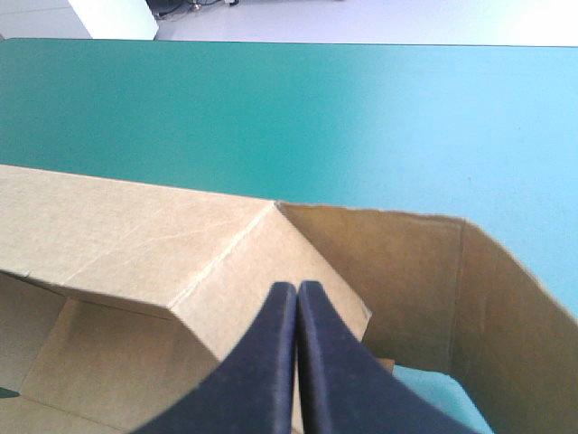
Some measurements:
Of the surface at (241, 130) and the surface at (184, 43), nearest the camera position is the surface at (241, 130).
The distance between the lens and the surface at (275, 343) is 9 centimeters.
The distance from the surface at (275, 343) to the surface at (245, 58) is 60 centimeters.
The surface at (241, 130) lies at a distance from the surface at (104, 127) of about 20 centimeters.
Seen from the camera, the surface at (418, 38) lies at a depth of 139 centimeters.
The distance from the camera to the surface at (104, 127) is 61 centimeters.
